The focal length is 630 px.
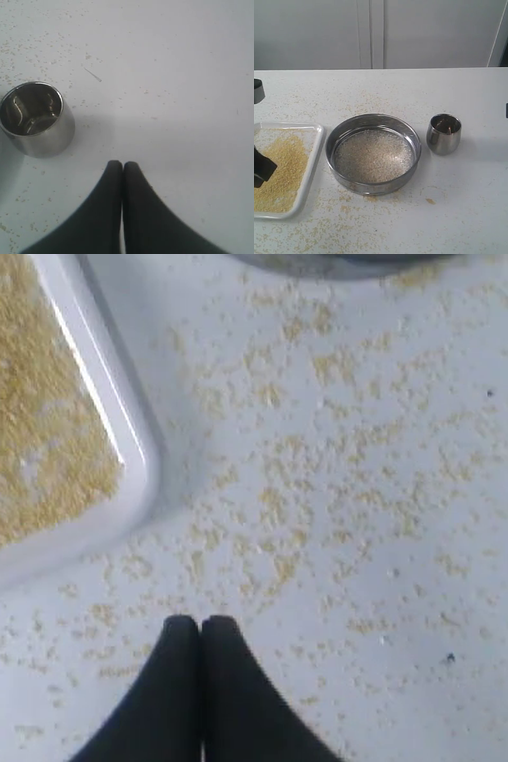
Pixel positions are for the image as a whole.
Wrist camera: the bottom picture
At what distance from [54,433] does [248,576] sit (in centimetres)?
10.2

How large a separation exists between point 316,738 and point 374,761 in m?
0.234

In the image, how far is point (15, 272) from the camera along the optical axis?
240 mm

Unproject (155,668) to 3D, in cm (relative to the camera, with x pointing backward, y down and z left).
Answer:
(-9.4, 2.4, 1.5)

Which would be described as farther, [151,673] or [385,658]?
[385,658]

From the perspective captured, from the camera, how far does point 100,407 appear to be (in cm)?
25.2

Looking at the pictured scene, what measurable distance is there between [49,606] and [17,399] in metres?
0.086

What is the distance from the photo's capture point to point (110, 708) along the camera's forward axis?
10.54 inches

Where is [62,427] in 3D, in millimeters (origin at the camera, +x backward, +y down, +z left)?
(-250, -33, 77)

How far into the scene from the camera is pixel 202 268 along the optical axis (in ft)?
0.858

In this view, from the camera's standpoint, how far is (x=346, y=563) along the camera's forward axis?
28.5 centimetres

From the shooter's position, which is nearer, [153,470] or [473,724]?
[153,470]

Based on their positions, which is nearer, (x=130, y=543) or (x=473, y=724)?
(x=130, y=543)

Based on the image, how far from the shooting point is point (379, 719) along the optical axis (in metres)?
0.293

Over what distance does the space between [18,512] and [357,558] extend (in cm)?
14.7

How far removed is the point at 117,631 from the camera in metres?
0.266

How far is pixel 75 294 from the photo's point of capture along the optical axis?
24.4 cm
